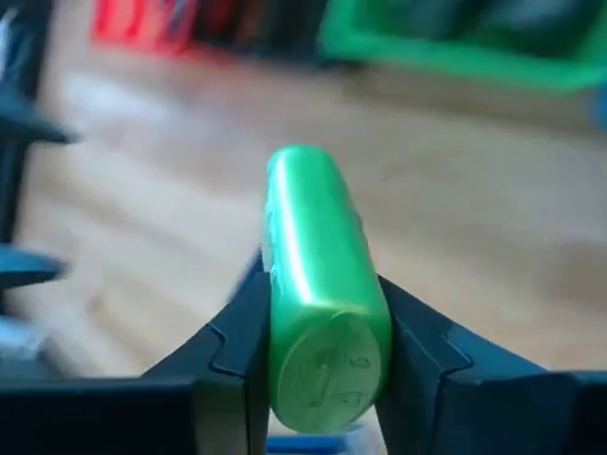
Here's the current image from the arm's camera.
From the camera's point of view, is the surface at 506,114 more than 10 inches away? Reply YES or NO.
NO

Does the photo show a green tube? Reply YES or NO.
YES

